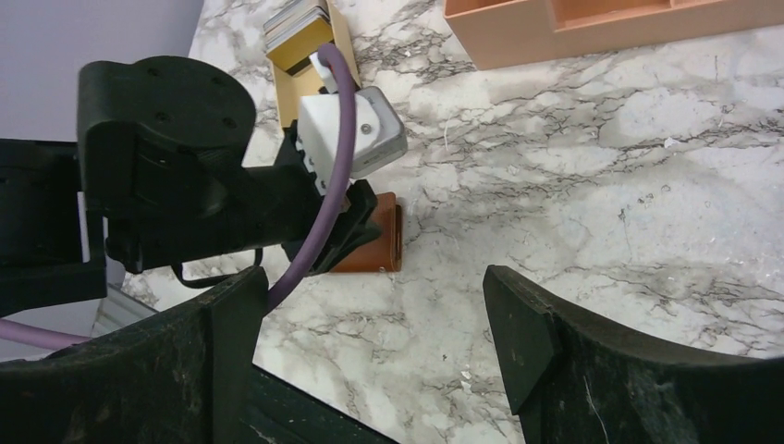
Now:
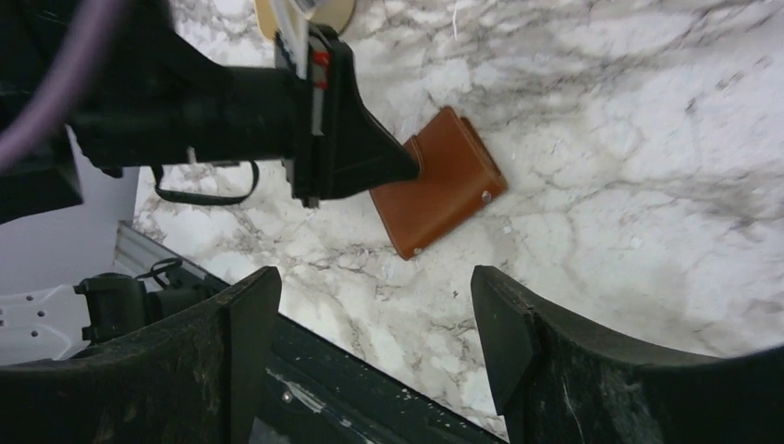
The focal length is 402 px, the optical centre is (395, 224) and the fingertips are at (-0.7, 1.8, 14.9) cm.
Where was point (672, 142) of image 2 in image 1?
[610, 239]
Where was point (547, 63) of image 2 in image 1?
[518, 174]
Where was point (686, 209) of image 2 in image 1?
[624, 290]
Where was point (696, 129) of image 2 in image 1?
[626, 231]
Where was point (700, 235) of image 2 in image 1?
[635, 310]
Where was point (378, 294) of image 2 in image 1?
[374, 358]
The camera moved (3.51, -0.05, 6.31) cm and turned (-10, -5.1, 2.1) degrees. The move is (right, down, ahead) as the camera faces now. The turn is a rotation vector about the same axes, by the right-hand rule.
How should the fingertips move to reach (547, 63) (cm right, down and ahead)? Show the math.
Match in image 1: (518, 174)
Lens distortion: small
Without the rotation = (518, 174) rotated by (10, 5.1, -2.1) degrees = (561, 92)
Disparity in y = 92 − 63 = 29 px
Pixels from centre = 92 − 224 = -132 px
Depth = (focal length × move down − pixels from centre × move ahead) ÷ disparity = (402 × (-0.05) − (-132) × 6.31) ÷ 29 = (-20.1 − (-832.92)) ÷ 29 = 812.82 ÷ 29 = 28.0 cm
Right of the camera = (x − centre x) × depth ÷ focal length = (547 − 395) × 28.0 ÷ 402 = 10.6 cm
Down from the camera = (y − centre y) × depth ÷ focal length = (63 − 224) × 28.0 ÷ 402 = -11.2 cm
From the fingertips = (right, down, depth) − fingertips = (10.6, -11.2, 28.0) − (-0.7, 1.8, 14.9) = (11.3, -13.0, 13.1) cm
Between the fingers? no
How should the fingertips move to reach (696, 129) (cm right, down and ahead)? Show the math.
Match in image 1: (626, 231)
Lens distortion: small
Without the rotation = (626, 231) rotated by (10, 5.1, -2.1) degrees = (679, 149)
Disparity in y = 149 − 129 = 20 px
Pixels from centre = 149 − 224 = -75 px
Depth = (focal length × move down − pixels from centre × move ahead) ÷ disparity = (402 × (-0.05) − (-75) × 6.31) ÷ 20 = (-20.1 − (-473.25)) ÷ 20 = 453.15 ÷ 20 = 22.7 cm
Right of the camera ≈ 17.3 cm
Down from the camera ≈ -5.4 cm
From the fingertips = (right, down, depth) − fingertips = (17.3, -5.4, 22.7) − (-0.7, 1.8, 14.9) = (18.0, -7.2, 7.8) cm
Between the fingers? no
